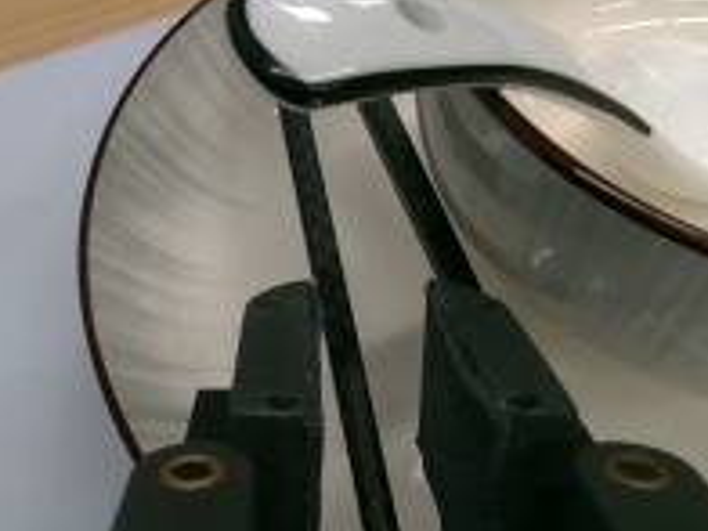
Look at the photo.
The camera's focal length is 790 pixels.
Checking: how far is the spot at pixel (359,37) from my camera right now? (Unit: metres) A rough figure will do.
Approximately 0.08 m
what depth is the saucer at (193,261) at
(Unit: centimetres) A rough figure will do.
Approximately 15 cm
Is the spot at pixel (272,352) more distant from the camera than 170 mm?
Nope
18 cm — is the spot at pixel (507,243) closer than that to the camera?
Yep
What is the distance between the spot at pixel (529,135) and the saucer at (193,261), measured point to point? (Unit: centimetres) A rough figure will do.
Approximately 8 cm
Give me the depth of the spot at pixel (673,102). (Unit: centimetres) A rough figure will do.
Approximately 16 cm
